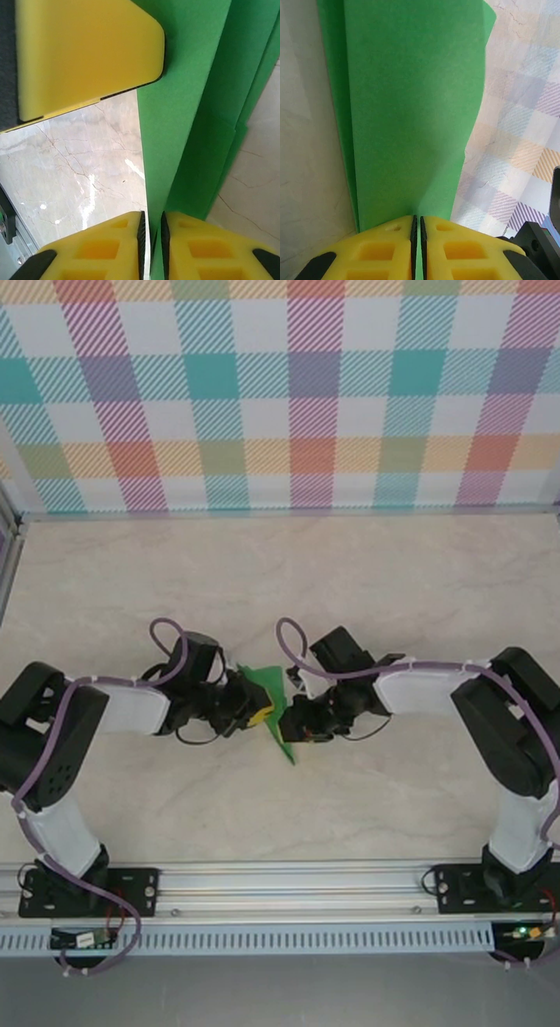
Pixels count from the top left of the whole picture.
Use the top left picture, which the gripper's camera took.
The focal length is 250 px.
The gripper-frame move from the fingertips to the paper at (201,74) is 0.5 in right, 2.2 in up and 0.1 in forward.
